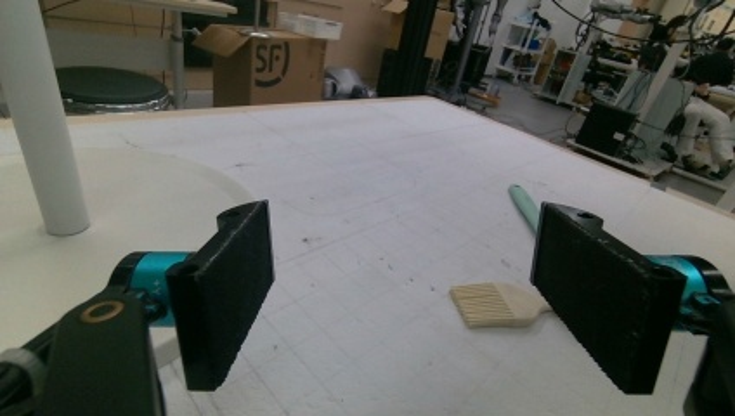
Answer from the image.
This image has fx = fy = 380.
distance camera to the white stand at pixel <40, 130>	0.169 m.
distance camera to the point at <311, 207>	0.293 m.
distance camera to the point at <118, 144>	0.316 m.
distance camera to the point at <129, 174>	0.260 m.
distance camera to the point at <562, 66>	4.710 m.
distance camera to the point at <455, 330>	0.210 m.
